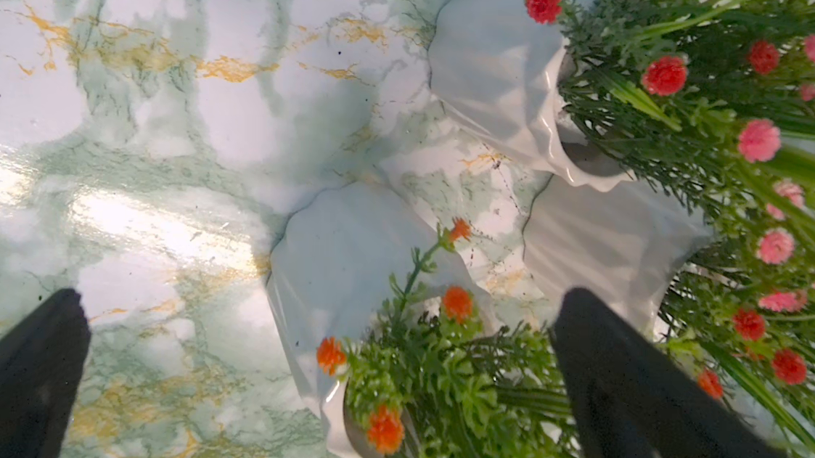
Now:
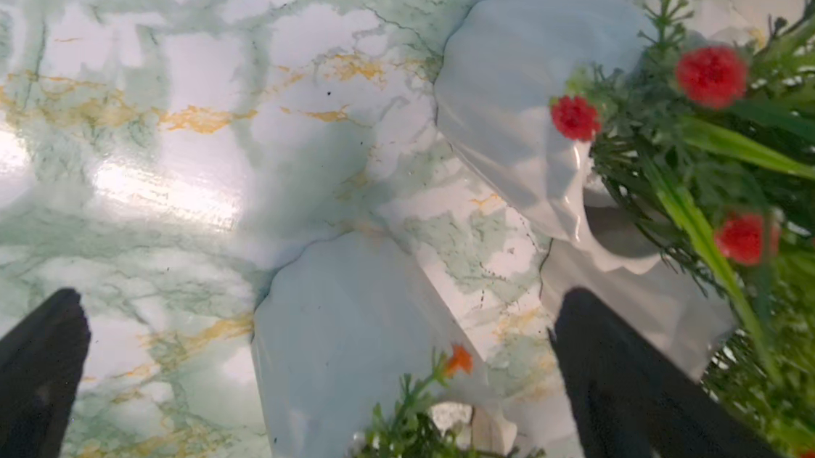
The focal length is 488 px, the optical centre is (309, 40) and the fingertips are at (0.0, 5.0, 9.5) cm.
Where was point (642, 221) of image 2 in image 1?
[604, 142]
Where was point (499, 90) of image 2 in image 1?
[484, 42]
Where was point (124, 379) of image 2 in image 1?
[151, 314]
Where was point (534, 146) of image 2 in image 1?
[514, 80]
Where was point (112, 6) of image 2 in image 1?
out of view
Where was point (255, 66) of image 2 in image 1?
[278, 24]
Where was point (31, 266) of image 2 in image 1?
[78, 196]
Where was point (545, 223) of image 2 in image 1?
[524, 152]
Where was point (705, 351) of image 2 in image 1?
[665, 274]
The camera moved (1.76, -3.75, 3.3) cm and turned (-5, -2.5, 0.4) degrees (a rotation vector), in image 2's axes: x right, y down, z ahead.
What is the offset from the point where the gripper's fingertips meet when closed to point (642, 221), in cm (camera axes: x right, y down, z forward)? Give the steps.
Match in image 1: (604, 142)
Lens distortion: small
With the camera's turn undone = (604, 142) rotated by (5, 2.5, -0.4) degrees = (630, 98)
Parallax in y = 98 - 221 = -123 px
Pixels from centre = 98 - 40 = 58 px
Depth = (focal length * move down - pixels from centre * move ahead) / parallax = (488 * (-3.75) - 58 * 3.3) / (-123) = (-1830 - 191.4) / (-123) = -2021.4 / (-123) = 16.4 cm
Right of the camera: about 11.2 cm
Down from the camera: about 5.7 cm
Offset = (right, down, depth) - fingertips = (11.2, 5.7, 16.4) - (0.0, 5.0, 9.5) = (11.2, 0.7, 6.9) cm
If I closed now, would that point be between the fingertips? no
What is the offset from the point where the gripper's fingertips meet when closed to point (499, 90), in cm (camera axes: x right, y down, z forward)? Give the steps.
Match in image 1: (484, 42)
Lens distortion: small
With the camera's turn undone = (484, 42) rotated by (5, 2.5, -0.4) degrees = (509, -2)
Parallax in y = -2 - 90 = -92 px
Pixels from centre = -2 - 40 = -42 px
Depth = (focal length * move down - pixels from centre * move ahead) / parallax = (488 * (-3.75) - (-42) * 3.3) / (-92) = (-1830 - (-138.6)) / (-92) = -1691.4 / (-92) = 18.4 cm
Right of the camera = (x - centre x) * depth / focal length = (499 - 309) * 18.4 / 488 = 7.2 cm
Down from the camera = (y - centre y) * depth / focal length = (90 - 40) * 18.4 / 488 = 1.9 cm
Offset = (right, down, depth) - fingertips = (7.2, 1.9, 18.4) - (0.0, 5.0, 9.5) = (7.2, -3.1, 8.9) cm
If I closed now, would that point be between the fingertips? no
